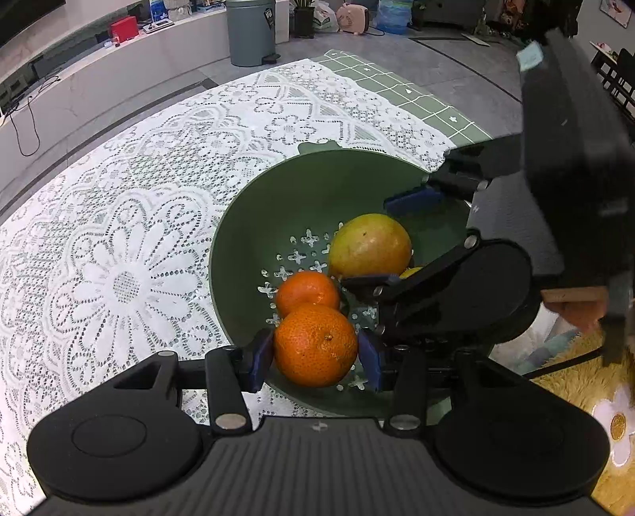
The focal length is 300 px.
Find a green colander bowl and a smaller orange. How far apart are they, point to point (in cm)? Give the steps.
Green colander bowl: at (254, 222), depth ≈ 21.6 cm
Smaller orange: at (307, 291), depth ≈ 20.8 cm
Offset in the image plane ≈ 6.5 cm
Depth offset = 21.6 - 20.8 = 0.8 cm
Straight-line distance = √(offset in the image plane² + depth offset²) = √(6.5² + 0.8²) = 6.5 cm
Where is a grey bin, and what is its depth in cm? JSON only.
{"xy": [249, 31], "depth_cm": 109.0}
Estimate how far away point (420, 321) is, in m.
0.134
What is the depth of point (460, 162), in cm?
17.6
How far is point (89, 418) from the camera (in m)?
0.048
